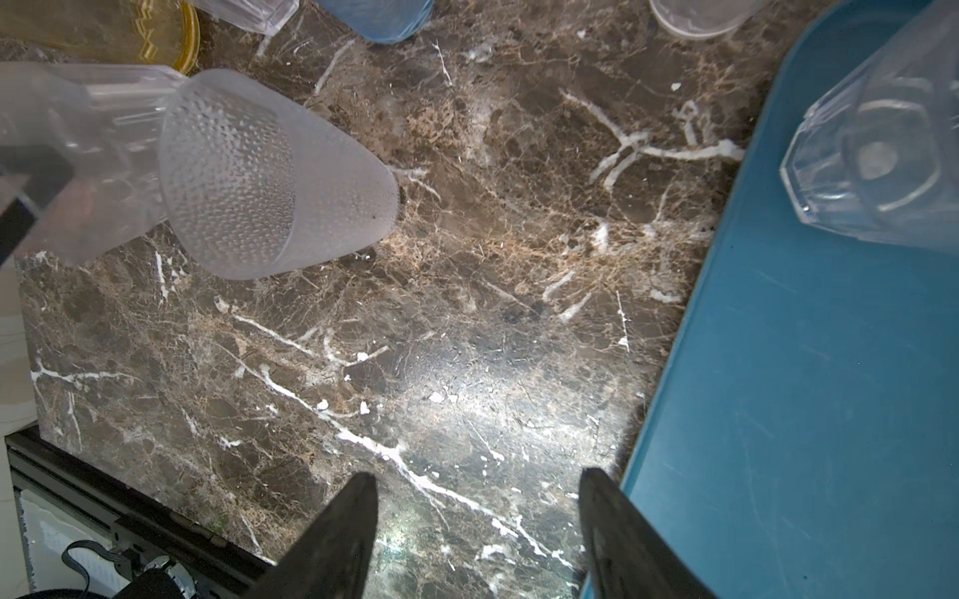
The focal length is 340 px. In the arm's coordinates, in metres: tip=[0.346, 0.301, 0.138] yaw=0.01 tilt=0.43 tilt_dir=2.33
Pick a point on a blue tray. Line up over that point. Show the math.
Blue tray: at (794, 470)
Going straight down, the gripper lands at: (538, 352)
Gap right in the image ≈ 0.138 m
Gap up in the image ≈ -0.047 m
Image right, in the arm's axes = (cos(yaw), sin(yaw)) = (cos(0.01), sin(0.01)) = (1.000, 0.010)
Image up, in the arm's axes = (-sin(yaw), cos(yaw)) = (-0.010, 1.000)
Move = gap right × image right + gap up × image up = 0.138 × (1.000, 0.010) + (-0.047) × (-0.010, 1.000) = (0.138, -0.046) m
New position = tip + move = (0.346, 0.301) + (0.138, -0.046) = (0.484, 0.255) m
Length of the move = √(0.138² + (-0.046)²) = 0.145 m
Lined up before moving (within 0.02 m)? 0.145 ≥ 0.02, so no
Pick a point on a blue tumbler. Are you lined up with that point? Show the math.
Blue tumbler: at (384, 21)
Going straight down, the gripper lands at: (538, 352)
Gap right in the image ≈ -0.084 m
Gap up in the image ≈ 0.175 m
Image right, in the arm's axes = (cos(yaw), sin(yaw)) = (cos(0.01), sin(0.01)) = (1.000, 0.010)
Image up, in the arm's axes = (-sin(yaw), cos(yaw)) = (-0.010, 1.000)
Move = gap right × image right + gap up × image up = -0.084 × (1.000, 0.010) + 0.175 × (-0.010, 1.000) = (-0.086, 0.174) m
New position = tip + move = (0.346, 0.301) + (-0.086, 0.174) = (0.260, 0.475) m
Length of the move = √((-0.086)² + 0.174²) = 0.194 m
Lined up (within 0.02 m)? 0.194 ≥ 0.02, so no
